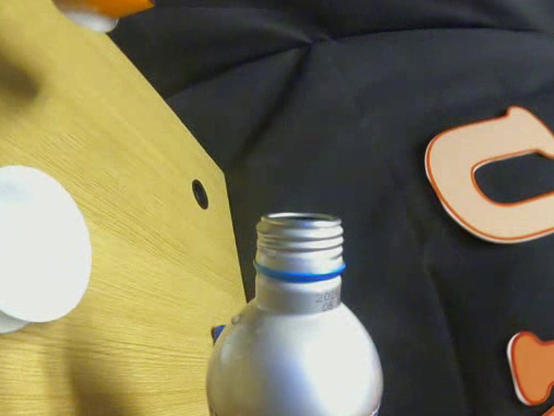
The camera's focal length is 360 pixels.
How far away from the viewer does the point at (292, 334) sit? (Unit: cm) 8.6 centimeters
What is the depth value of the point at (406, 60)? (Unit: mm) 663 millimeters
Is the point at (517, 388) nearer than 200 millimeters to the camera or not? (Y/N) N
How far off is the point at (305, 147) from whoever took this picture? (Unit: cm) 60.6 centimeters
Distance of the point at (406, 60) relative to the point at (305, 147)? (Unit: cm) 34.2 centimeters
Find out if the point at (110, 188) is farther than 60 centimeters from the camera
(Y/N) N
